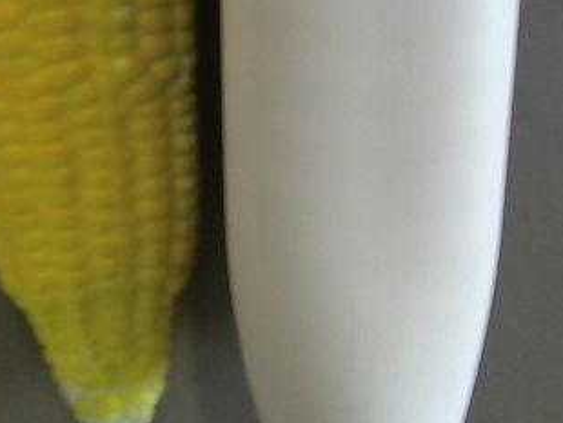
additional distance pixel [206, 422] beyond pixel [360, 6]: 92 millimeters
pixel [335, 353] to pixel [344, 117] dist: 32 millimeters
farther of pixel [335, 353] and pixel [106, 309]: Pixel [106, 309]
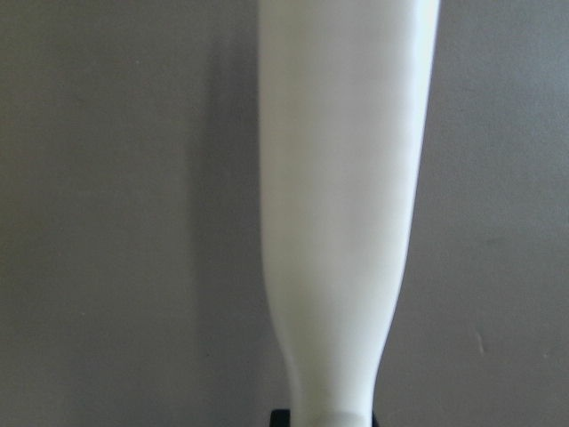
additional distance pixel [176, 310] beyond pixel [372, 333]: 96 millimeters
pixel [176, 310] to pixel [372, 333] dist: 134 millimeters
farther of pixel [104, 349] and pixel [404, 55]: Pixel [104, 349]
